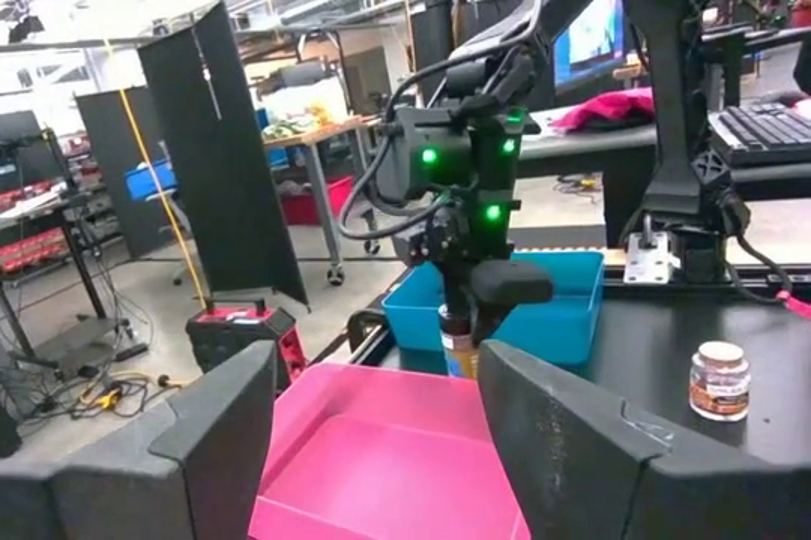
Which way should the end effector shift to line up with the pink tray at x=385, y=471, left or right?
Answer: Right.
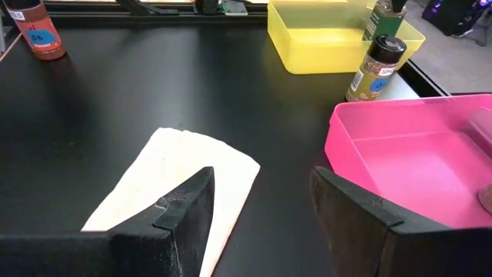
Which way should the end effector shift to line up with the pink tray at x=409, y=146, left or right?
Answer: Right.
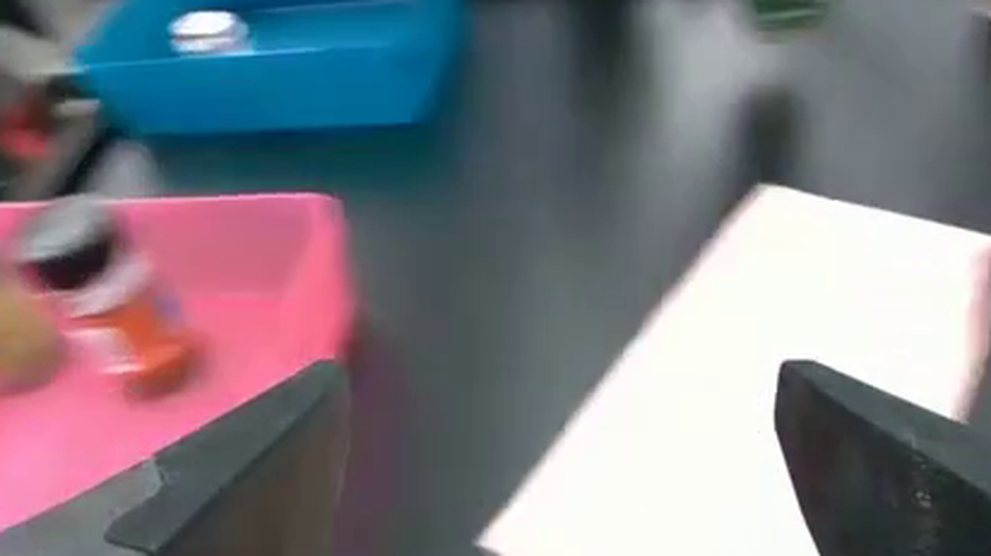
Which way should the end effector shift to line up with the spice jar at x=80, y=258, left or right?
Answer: Left.
